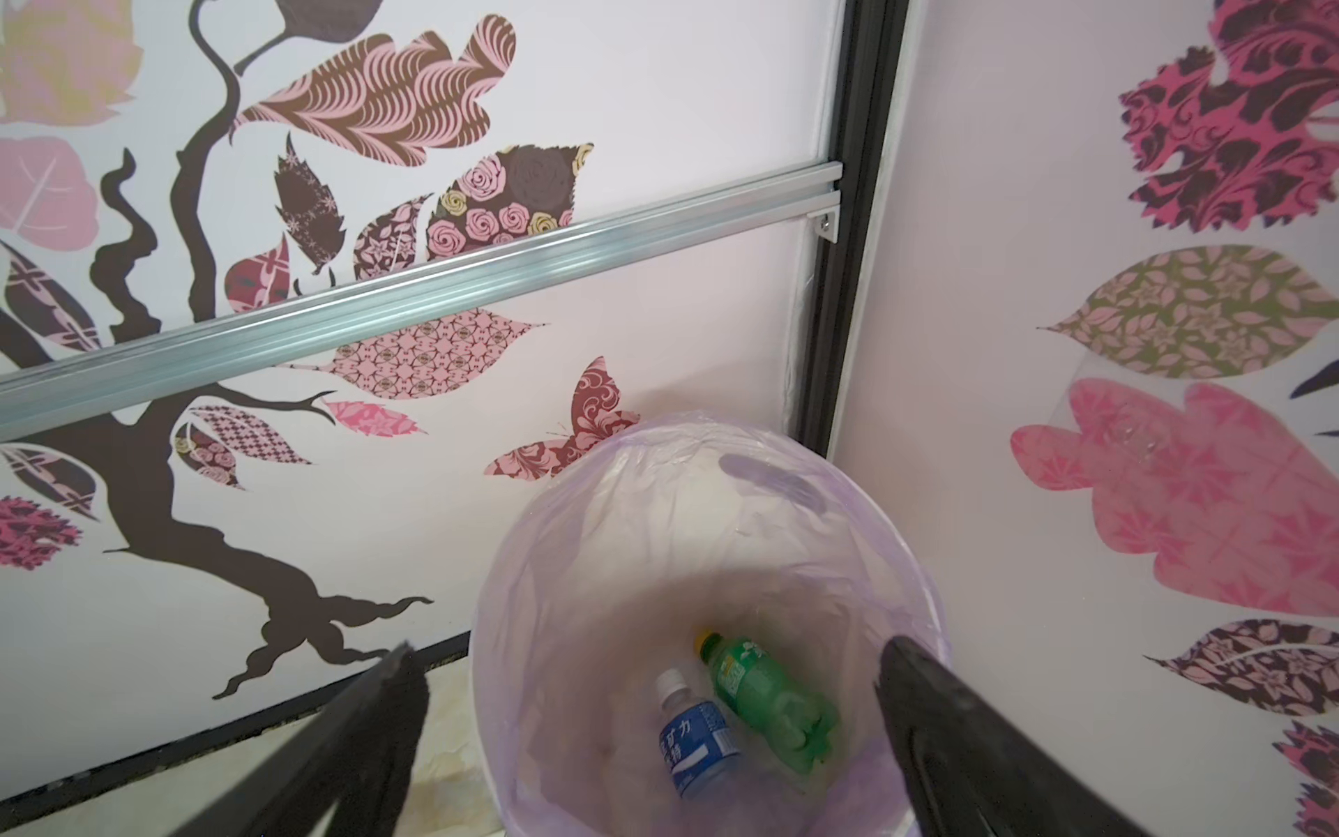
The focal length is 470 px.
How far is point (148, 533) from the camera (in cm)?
41.7
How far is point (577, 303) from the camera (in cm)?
41.5
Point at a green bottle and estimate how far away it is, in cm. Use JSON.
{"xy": [788, 713], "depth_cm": 38.0}
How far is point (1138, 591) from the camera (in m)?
0.267
